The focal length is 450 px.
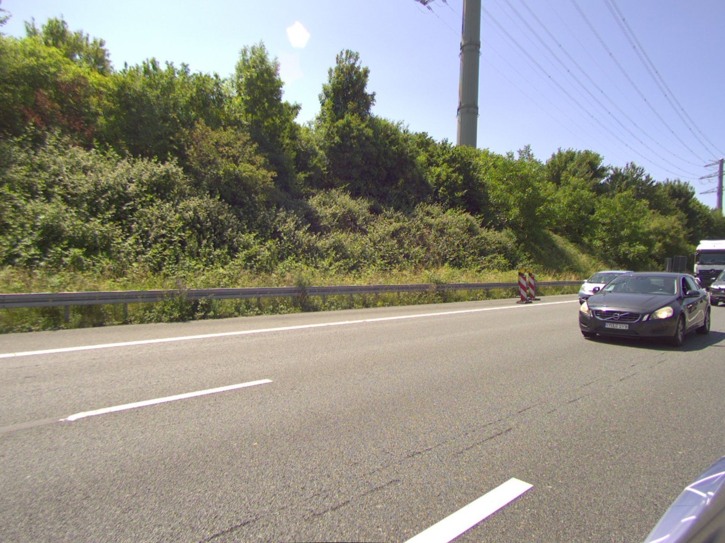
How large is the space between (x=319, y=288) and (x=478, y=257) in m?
15.5

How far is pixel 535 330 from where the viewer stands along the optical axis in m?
11.0

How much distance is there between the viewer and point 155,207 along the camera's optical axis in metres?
16.6

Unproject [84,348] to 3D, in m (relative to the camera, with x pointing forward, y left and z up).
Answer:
(7.69, 4.89, -1.30)

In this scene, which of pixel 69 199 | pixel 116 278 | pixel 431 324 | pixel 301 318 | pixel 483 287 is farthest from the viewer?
pixel 483 287

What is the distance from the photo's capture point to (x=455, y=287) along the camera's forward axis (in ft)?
69.8

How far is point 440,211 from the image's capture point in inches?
1198

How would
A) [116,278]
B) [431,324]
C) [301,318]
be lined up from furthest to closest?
1. [116,278]
2. [301,318]
3. [431,324]

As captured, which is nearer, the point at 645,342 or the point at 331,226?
the point at 645,342

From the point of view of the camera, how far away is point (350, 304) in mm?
16691

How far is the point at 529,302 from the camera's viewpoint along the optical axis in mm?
19650

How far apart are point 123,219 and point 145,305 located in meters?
5.38

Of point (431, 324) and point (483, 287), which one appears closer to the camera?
point (431, 324)

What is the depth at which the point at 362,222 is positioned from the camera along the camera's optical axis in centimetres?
2532

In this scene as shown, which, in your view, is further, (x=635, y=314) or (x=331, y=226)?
(x=331, y=226)

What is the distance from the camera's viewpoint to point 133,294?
452 inches

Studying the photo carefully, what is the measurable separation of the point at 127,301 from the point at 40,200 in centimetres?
587

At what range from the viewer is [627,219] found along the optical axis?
60.3 m

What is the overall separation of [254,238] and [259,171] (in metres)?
3.11

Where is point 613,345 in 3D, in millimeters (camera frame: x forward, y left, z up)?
(9139, -4926, -1405)

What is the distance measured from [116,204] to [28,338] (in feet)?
27.9

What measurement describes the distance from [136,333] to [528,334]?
28.1 ft

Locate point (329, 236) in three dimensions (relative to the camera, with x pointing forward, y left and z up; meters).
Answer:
(22.06, 1.64, 1.67)
